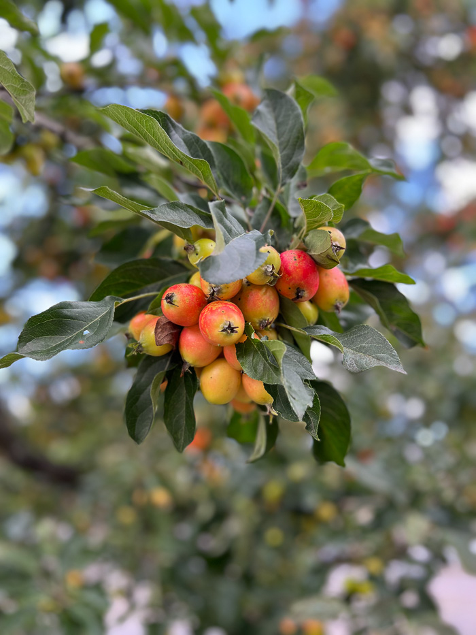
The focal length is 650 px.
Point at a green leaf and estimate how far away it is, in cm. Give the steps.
Pixel: (166, 139)
Edges: (111, 105), (216, 185)
Size in pixels = √((216 − 111)² + (185 − 105)²) = 132 px
Real size ≈ 6.6 cm
Distance = focal length × real size / size in pixels = 650 × 6.6 / 132 = 32.5 cm
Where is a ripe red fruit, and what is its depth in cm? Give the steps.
Pixel: (298, 275)
Edges: (295, 249), (300, 301)
Size in pixels = √((300 − 295)² + (301 − 249)²) = 52 px
Real size ≈ 2.7 cm
Distance = focal length × real size / size in pixels = 650 × 2.7 / 52 = 33.8 cm
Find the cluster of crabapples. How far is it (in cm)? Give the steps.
Pixel: (232, 312)
Edges: (147, 353), (345, 245)
Size in pixels = √((345 − 147)² + (353 − 245)²) = 226 px
Real size ≈ 11.5 cm
Distance = focal length × real size / size in pixels = 650 × 11.5 / 226 = 33.1 cm
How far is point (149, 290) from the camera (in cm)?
37.6
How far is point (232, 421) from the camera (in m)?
0.43
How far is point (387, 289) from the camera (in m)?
0.39
